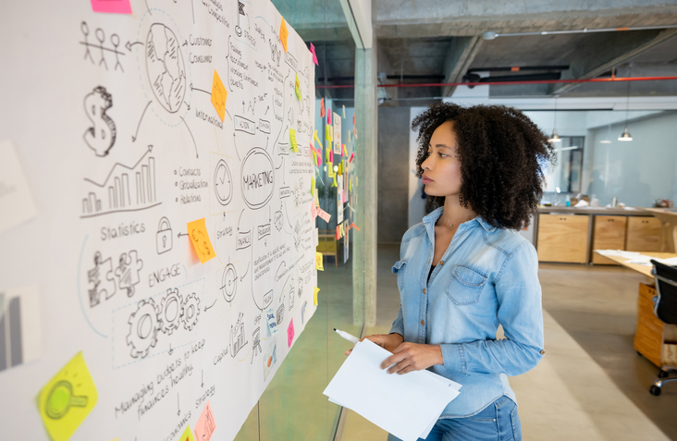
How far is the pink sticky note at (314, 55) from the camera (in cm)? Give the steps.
Edges: (310, 42), (316, 65)
Actual size ≈ 10.8 cm
Apparent size = √((316 - 310)² + (65 - 42)²) = 24 px
Focal length ≈ 400 px
Distance = focal length · actual size / apparent size = 400 · 10.8 / 24 = 180.0 cm
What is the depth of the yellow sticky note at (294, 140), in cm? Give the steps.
Edges: (291, 128), (295, 152)
Actual size ≈ 8.7 cm
Apparent size = √((295 - 291)² + (152 - 128)²) = 24 px
Distance = focal length · actual size / apparent size = 400 · 8.7 / 24 = 145.0 cm
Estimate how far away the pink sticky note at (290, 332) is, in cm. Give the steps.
Edges: (290, 319), (290, 347)
Actual size ≈ 10.0 cm
Apparent size = 347 - 319 = 28 px
Distance = focal length · actual size / apparent size = 400 · 10.0 / 28 = 142.9 cm
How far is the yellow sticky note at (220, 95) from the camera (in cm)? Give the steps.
Edges: (215, 69), (223, 121)
Actual size ≈ 10.8 cm
Apparent size = √((223 - 215)² + (121 - 69)²) = 53 px
Distance = focal length · actual size / apparent size = 400 · 10.8 / 53 = 81.5 cm
